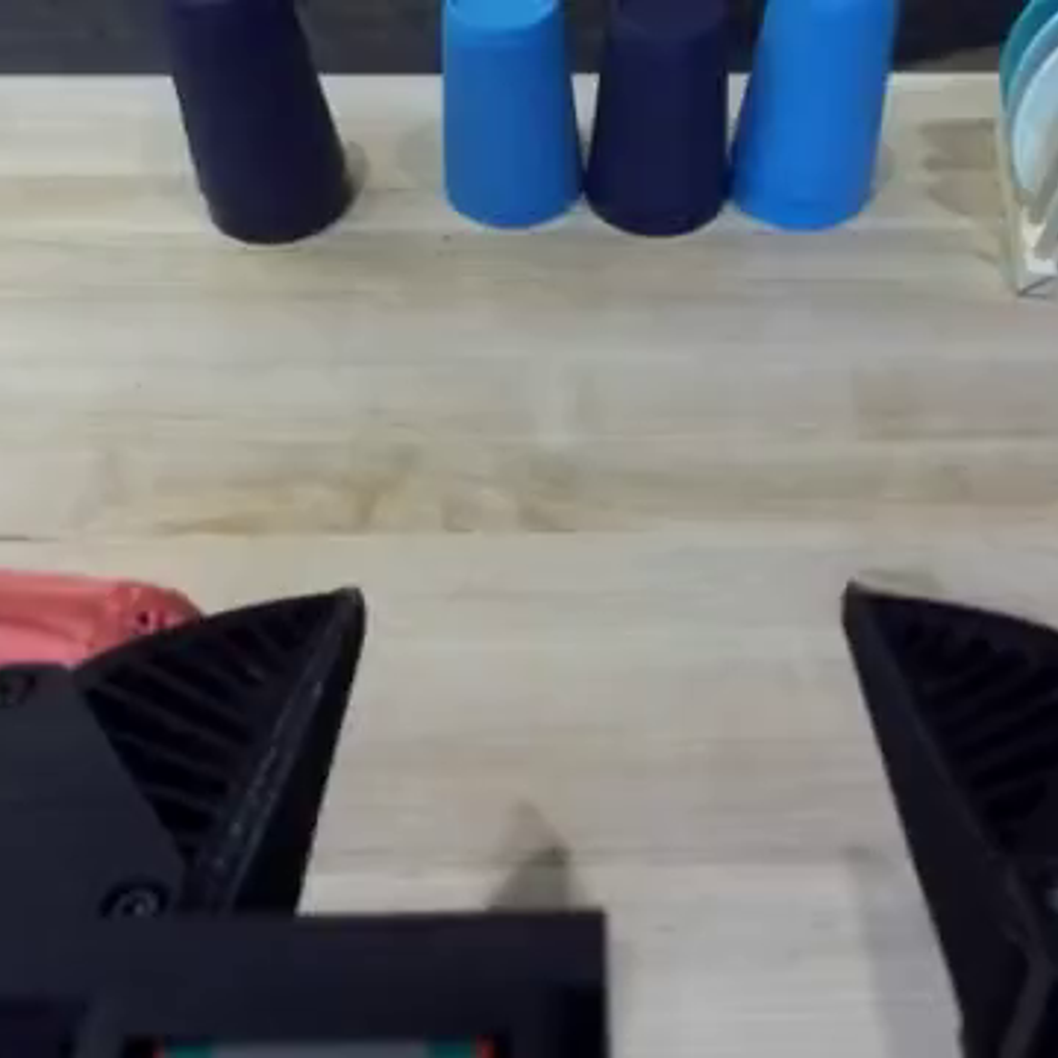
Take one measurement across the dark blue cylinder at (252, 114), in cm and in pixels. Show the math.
True size: about 6.6 cm
Edge pixels: (185, 130), (326, 97)
Size in pixels = sqrt((326 - 185)^2 + (130 - 97)^2) = 145 px
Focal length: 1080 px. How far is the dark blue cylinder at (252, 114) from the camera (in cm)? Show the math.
Distance = focal length * true size / size in pixels = 1080 * 6.6 / 145 = 49.2 cm
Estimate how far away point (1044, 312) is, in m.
0.52
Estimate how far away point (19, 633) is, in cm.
33.2
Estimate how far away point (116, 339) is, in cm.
50.6
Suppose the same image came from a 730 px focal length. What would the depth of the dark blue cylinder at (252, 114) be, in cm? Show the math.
Distance = focal length * true size / size in pixels = 730 * 6.6 / 145 = 33.2 cm
